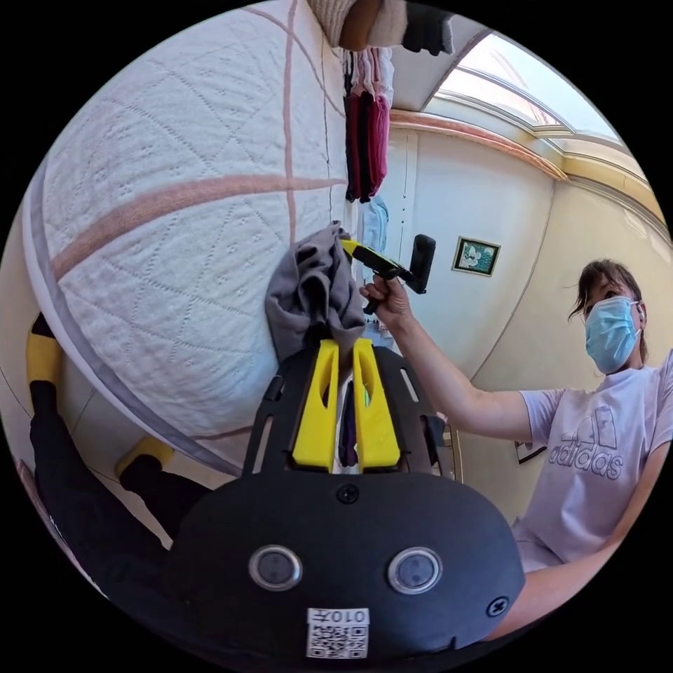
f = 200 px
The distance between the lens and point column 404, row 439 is 0.2 feet.
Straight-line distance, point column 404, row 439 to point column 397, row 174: 7.4 feet.
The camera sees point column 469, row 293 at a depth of 7.3 feet.
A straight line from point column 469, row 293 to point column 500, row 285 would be 1.6 feet long.
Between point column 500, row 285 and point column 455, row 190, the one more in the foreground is point column 455, row 190.
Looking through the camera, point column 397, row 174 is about 4.8 feet away.
